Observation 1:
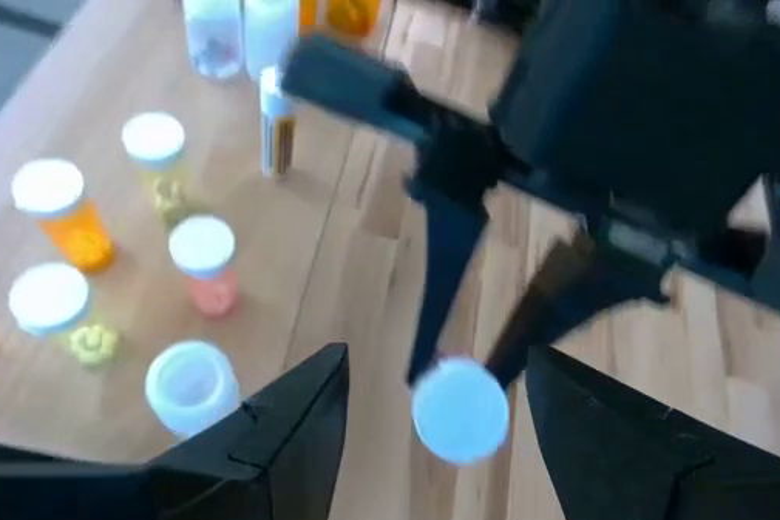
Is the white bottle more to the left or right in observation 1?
left
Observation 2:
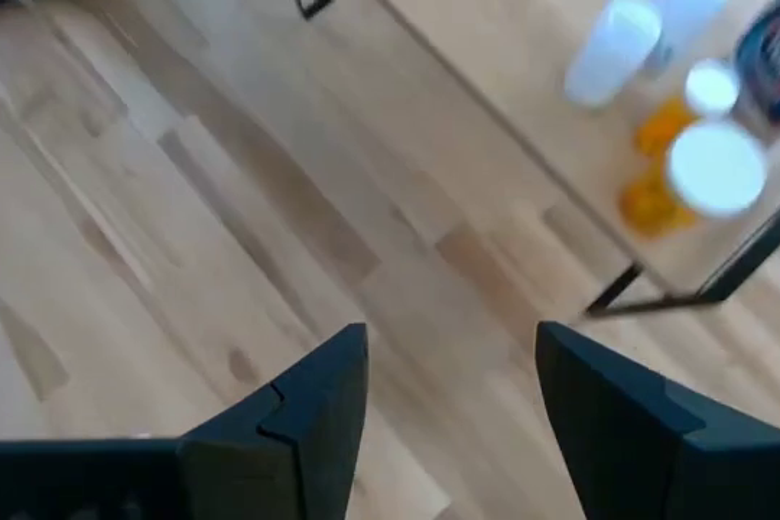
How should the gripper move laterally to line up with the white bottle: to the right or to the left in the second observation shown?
right
